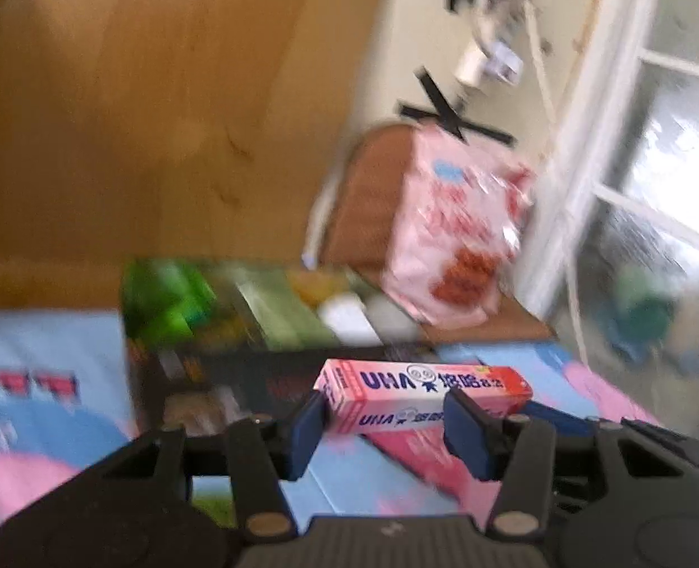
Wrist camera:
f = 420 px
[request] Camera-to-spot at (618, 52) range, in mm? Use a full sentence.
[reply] The spot at (618, 52) sits 534 mm from the camera.
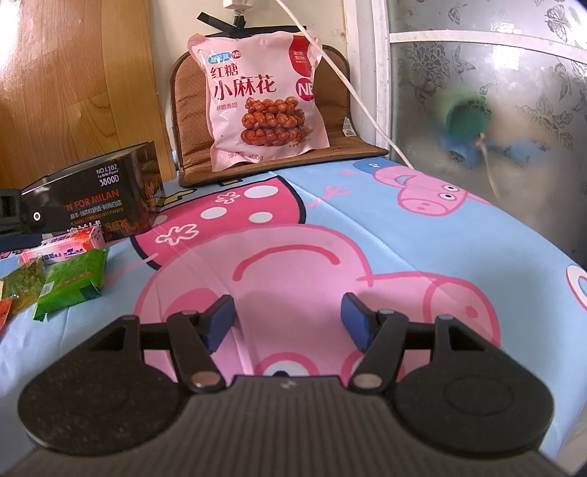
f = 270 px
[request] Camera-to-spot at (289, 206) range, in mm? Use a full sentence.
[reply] The spot at (289, 206) sits 275 mm from the camera.
